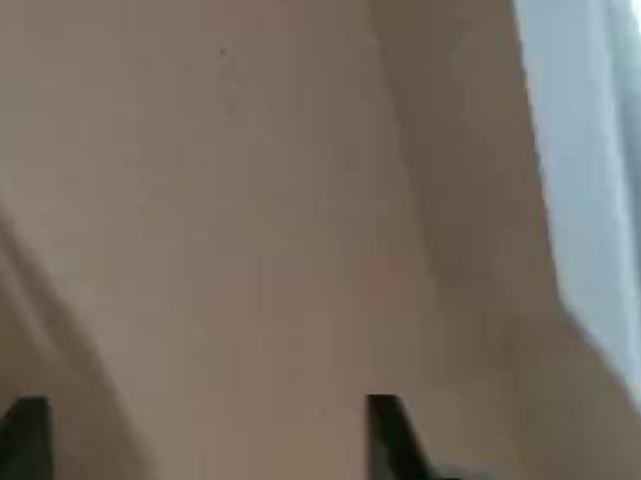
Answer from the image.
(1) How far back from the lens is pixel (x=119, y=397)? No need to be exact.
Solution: approximately 17 inches
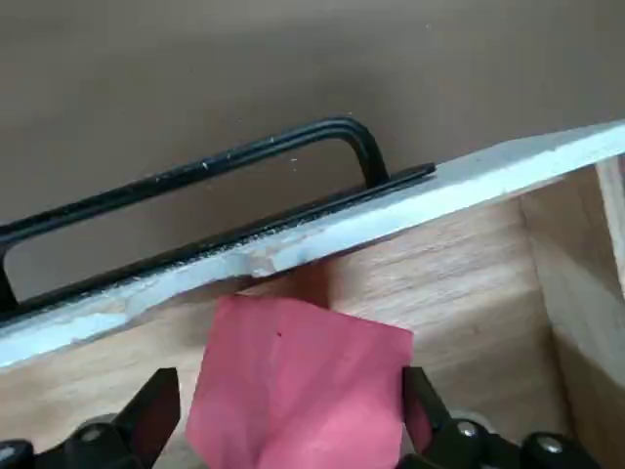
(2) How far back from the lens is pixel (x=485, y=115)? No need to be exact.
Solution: approximately 12 inches
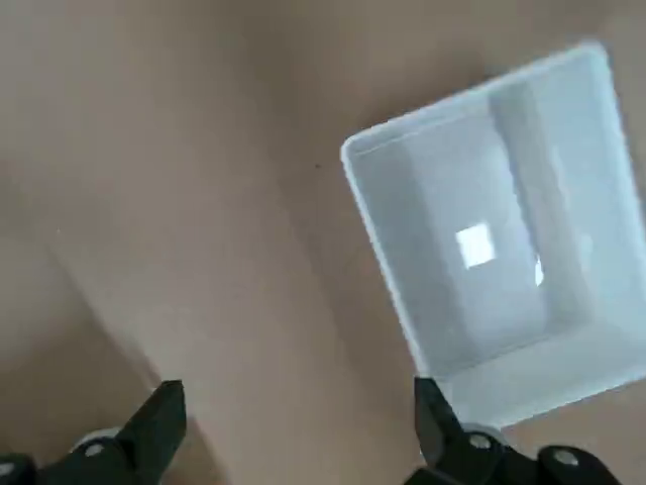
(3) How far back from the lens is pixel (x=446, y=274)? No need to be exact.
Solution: approximately 18 inches
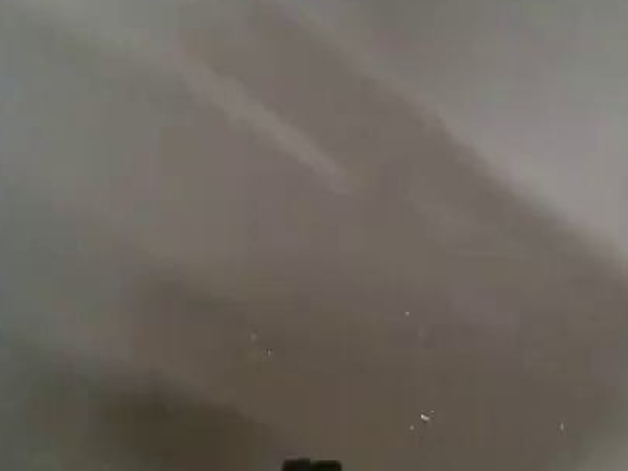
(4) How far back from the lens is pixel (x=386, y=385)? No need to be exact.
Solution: approximately 9 inches
